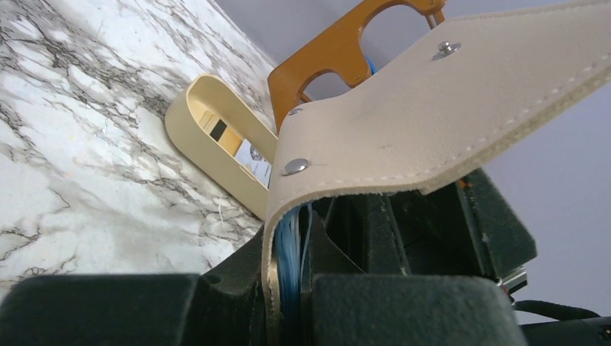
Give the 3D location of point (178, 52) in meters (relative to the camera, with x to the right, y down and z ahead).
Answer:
(-0.161, -0.152, 0.413)

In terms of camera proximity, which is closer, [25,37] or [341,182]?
[341,182]

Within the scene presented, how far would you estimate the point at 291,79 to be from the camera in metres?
0.56

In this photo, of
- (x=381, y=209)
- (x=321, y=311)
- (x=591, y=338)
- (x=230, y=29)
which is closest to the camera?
(x=321, y=311)

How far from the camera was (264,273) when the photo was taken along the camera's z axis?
7.6 cm

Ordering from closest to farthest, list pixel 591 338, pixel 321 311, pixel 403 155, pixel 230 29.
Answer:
pixel 321 311 < pixel 403 155 < pixel 591 338 < pixel 230 29

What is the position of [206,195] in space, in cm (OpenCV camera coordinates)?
(-10.1, 2.3, 33.4)

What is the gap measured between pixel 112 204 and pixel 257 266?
0.21 meters

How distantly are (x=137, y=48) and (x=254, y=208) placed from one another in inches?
8.47

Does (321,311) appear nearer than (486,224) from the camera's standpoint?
Yes

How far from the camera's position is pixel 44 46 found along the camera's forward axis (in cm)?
26.3

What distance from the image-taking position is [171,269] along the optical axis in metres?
0.26

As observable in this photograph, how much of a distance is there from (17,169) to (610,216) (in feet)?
2.85

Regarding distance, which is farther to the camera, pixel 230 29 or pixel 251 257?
pixel 230 29

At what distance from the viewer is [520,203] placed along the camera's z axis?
713 mm

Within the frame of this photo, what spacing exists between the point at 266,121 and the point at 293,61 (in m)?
0.13

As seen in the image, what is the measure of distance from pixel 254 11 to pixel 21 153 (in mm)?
500

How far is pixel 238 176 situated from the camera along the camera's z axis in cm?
33.9

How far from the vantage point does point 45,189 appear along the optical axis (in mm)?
214

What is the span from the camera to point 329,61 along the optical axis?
0.52 metres

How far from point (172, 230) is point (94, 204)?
6.4 centimetres

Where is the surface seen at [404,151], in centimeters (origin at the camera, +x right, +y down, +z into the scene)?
(2.2, -0.5, 7.0)

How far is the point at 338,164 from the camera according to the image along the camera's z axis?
0.08m
